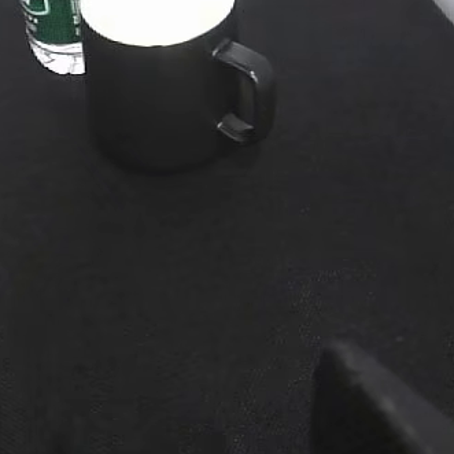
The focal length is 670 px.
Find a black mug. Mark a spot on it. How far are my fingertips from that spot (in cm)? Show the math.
Where the fingertips would meet: at (152, 397), depth ≈ 12.1 cm
Black mug: at (159, 62), depth ≈ 34.1 cm
Ahead = object depth - fingertip depth = 34.1 - 12.1 = 22.0 cm
Right of the fingertips ≈ 0.1 cm
Down from the fingertips ≈ -12.4 cm
Straight-line distance = √(ahead² + right² + down²) = √(22.0² + 0.1² + (-12.4)²) = 25.3 cm
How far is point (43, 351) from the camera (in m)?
0.326
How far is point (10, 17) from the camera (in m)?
0.491
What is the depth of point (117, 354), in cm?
32.3
